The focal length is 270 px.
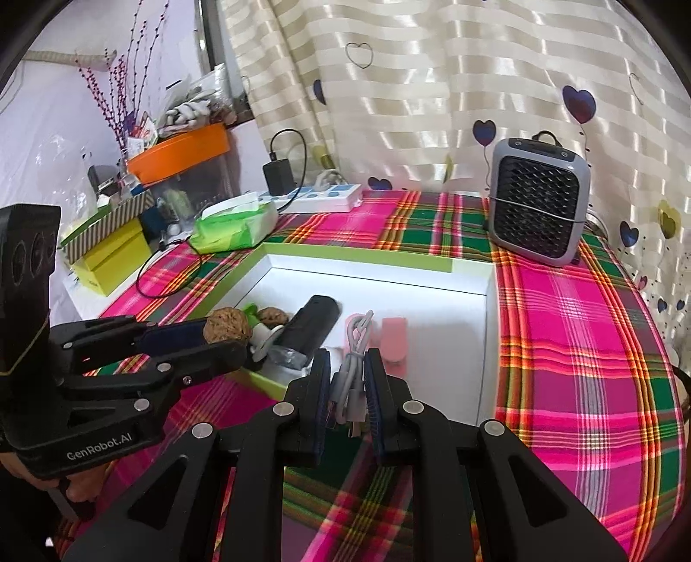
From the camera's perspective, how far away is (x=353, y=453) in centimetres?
13.7

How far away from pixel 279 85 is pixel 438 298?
475 millimetres

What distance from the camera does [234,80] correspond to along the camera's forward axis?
19.13 inches

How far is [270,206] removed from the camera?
383mm

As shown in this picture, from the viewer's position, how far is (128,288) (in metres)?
0.359

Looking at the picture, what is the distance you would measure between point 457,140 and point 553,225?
0.224m

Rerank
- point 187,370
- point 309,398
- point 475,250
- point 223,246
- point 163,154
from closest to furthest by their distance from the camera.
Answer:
point 309,398, point 187,370, point 475,250, point 223,246, point 163,154

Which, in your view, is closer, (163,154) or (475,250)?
(475,250)

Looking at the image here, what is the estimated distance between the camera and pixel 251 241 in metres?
0.349

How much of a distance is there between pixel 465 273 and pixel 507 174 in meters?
0.129

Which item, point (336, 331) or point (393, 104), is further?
point (393, 104)

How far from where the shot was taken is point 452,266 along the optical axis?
8.45 inches

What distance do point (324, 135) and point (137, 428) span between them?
525 millimetres

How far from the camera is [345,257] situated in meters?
0.256

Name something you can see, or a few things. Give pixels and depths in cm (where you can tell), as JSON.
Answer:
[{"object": "black cylinder", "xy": [312, 324], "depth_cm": 20.2}, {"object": "coiled grey cable", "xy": [351, 367]}]

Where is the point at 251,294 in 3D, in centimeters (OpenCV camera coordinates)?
(-10.1, 0.5, 27.6)

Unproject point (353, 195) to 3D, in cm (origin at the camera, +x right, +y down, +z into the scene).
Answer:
(1.6, -15.8, 42.7)

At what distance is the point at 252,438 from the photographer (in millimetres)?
64
